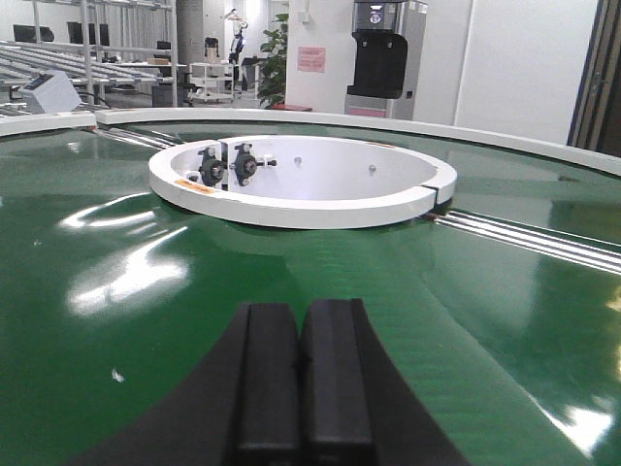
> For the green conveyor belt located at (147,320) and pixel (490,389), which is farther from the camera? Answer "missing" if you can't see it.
green conveyor belt located at (147,320)
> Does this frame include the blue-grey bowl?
no
